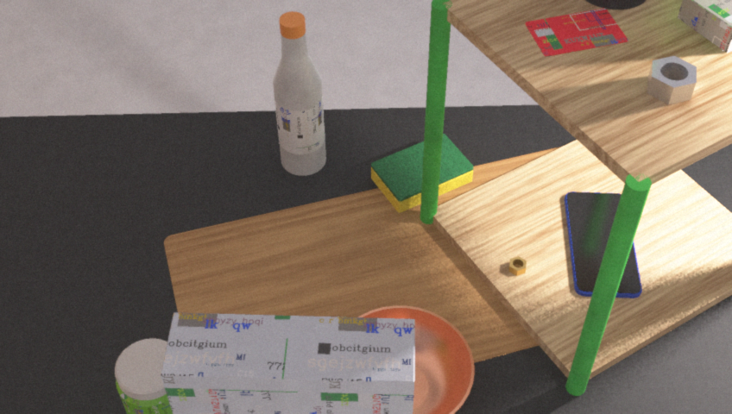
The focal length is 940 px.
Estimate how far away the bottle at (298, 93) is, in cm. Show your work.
Actual size ~ 5.7 cm
Edges: (274, 95), (321, 92)
Size in pixels = sqrt((321 - 274)**2 + (95 - 92)**2) = 47 px
Depth = focal length * actual size / size in pixels = 940 * 5.7 / 47 = 114.0 cm
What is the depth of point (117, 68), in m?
2.50
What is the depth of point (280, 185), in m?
1.23
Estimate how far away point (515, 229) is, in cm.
115.4
